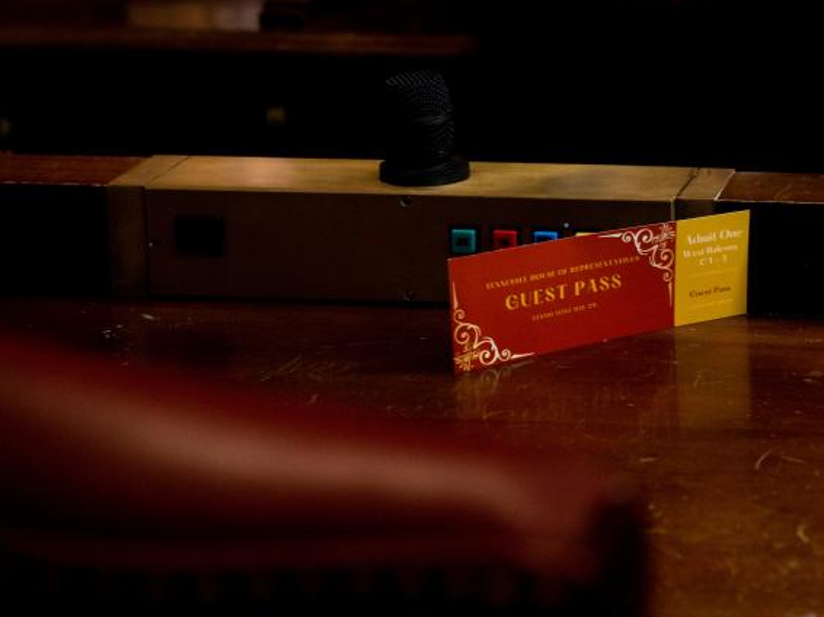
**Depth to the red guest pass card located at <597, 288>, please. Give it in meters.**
Around 1.633 meters.

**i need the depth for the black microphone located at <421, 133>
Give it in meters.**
Around 1.681 meters.

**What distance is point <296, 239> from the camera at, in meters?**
Around 1.699 meters.

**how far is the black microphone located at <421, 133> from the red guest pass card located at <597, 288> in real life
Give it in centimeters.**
Around 15.5 centimeters.

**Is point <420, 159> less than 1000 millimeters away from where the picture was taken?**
No.

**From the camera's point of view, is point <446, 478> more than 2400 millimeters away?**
No.

